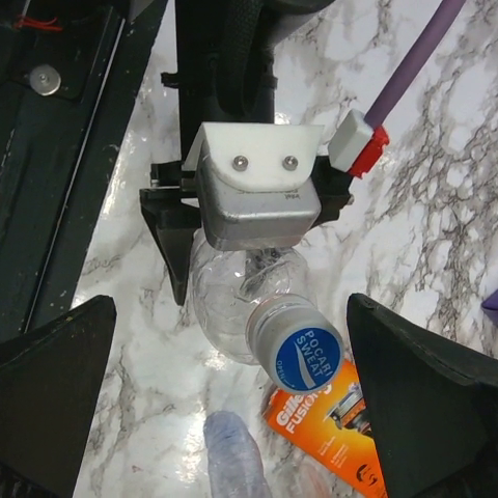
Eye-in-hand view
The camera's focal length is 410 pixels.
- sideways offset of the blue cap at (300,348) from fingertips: 25 mm to the right
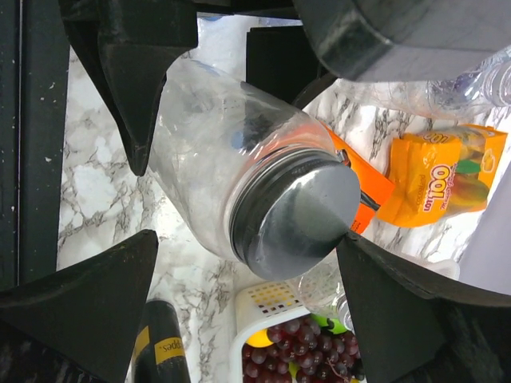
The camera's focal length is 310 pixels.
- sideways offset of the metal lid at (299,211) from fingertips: 20 mm to the right
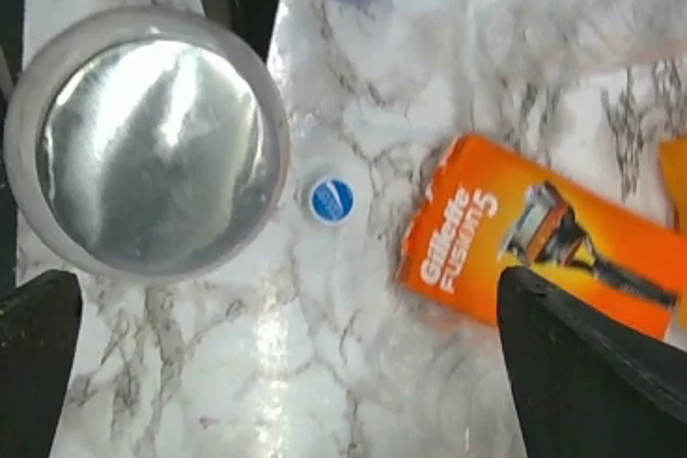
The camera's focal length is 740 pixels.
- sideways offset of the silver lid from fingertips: 30 mm to the left
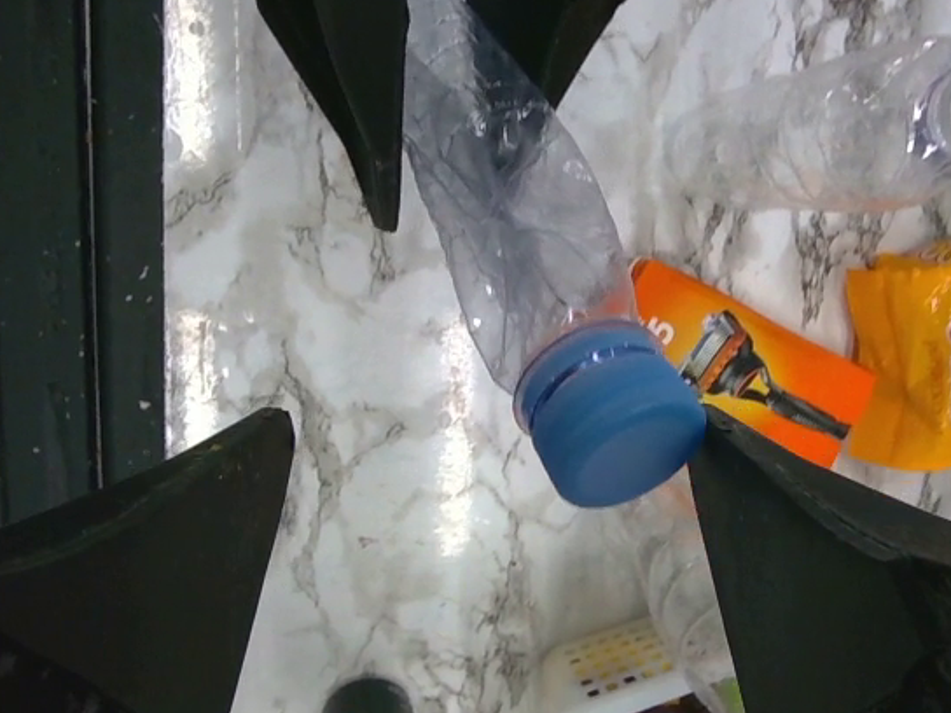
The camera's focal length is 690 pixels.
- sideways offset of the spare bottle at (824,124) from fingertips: 124 mm to the right
